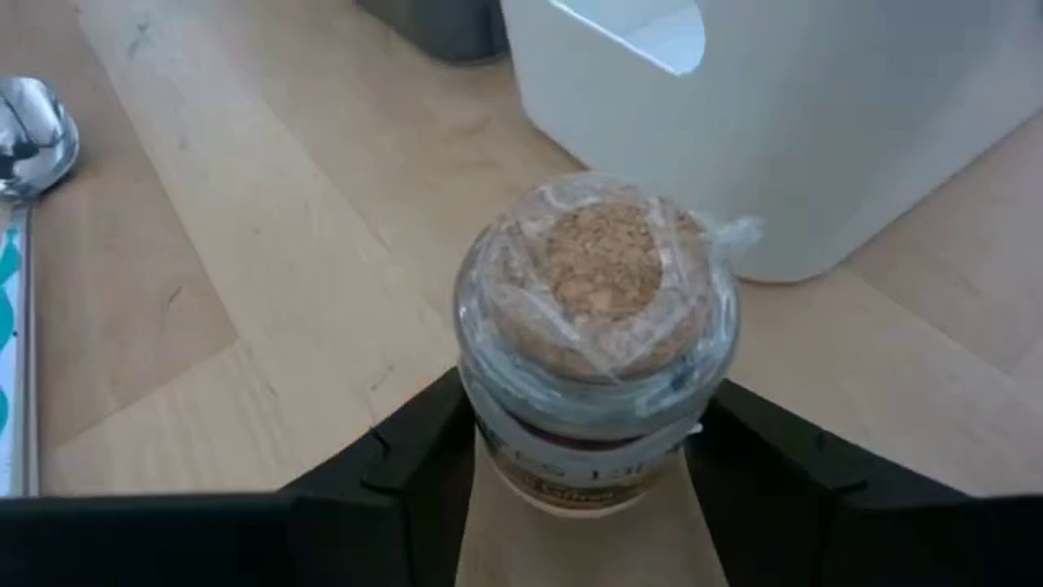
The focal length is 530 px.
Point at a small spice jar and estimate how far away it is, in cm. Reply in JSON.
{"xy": [595, 300], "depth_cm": 6.2}
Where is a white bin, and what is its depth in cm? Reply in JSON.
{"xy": [794, 111], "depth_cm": 9.4}
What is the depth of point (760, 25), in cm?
8.8
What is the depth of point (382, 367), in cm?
13.3
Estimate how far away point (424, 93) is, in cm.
20.5
